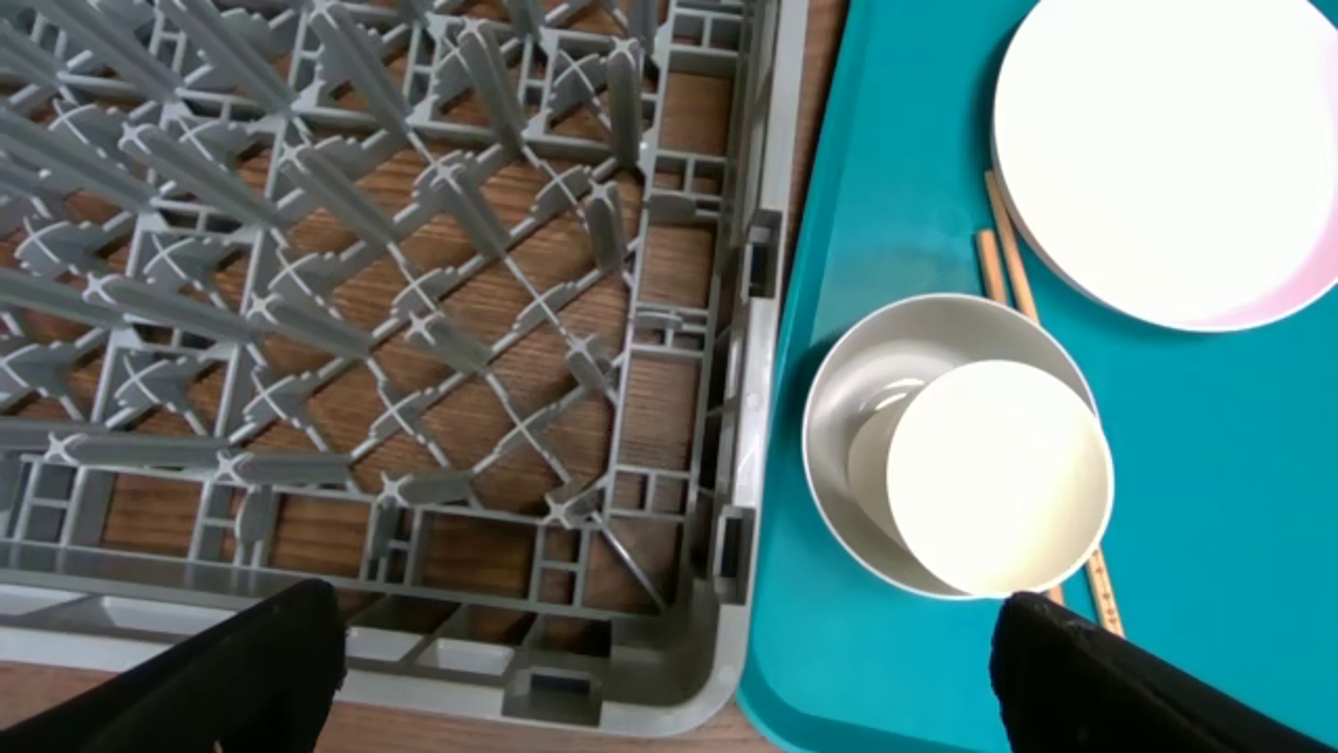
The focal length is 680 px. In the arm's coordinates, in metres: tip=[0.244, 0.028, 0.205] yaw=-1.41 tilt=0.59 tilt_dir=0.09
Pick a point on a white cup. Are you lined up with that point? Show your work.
White cup: pixel (998, 480)
Where the gripper would land: (647, 520)
Error right in the picture: about 0.126 m
Error up in the picture: about 0.018 m
Picture right, in the arm's axes = (cos(yaw), sin(yaw)) = (cos(-1.41), sin(-1.41)) = (0.160, -0.987)
Picture up, in the arm's axes = (-sin(yaw), cos(yaw)) = (0.987, 0.160)
Move = error right * picture right + error up * picture up = 0.126 * (0.160, -0.987) + 0.018 * (0.987, 0.160) = (0.038, -0.121) m
Goal = tip + move = (0.244, 0.028) + (0.038, -0.121) = (0.282, -0.093) m
Distance to move = sqrt(0.038^2 + (-0.121)^2) = 0.127 m
Lined up (within 0.02 m)? 0.127 >= 0.02, so no
